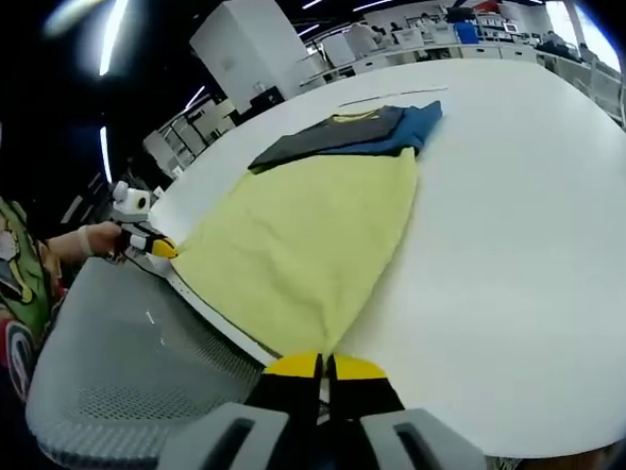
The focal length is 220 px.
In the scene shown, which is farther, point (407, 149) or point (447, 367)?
point (407, 149)

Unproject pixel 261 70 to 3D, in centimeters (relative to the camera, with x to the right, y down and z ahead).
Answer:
(-64.7, -204.3, 217.8)

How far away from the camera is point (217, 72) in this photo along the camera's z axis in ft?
7.840

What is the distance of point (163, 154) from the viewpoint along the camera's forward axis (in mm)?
4556

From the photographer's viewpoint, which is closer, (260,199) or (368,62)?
(260,199)

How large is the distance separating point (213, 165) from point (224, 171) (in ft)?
0.884

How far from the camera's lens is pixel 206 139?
193.15 inches

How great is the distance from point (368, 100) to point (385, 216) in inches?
17.51

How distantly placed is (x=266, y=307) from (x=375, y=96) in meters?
0.551

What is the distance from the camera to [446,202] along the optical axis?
0.163m

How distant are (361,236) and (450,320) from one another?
96 mm

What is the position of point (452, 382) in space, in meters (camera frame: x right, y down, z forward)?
(0.072, 0.075, 0.080)

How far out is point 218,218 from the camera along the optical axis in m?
0.361

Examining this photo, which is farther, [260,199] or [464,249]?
[260,199]

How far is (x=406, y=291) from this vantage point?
13.2cm

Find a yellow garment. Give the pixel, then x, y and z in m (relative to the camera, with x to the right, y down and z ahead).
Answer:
(308, 232), at (-0.004, -0.002, 0.211)

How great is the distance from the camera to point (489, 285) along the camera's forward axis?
0.338ft

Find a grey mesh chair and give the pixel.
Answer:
[117, 370]

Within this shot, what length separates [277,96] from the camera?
2.346m

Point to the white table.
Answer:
(521, 211)
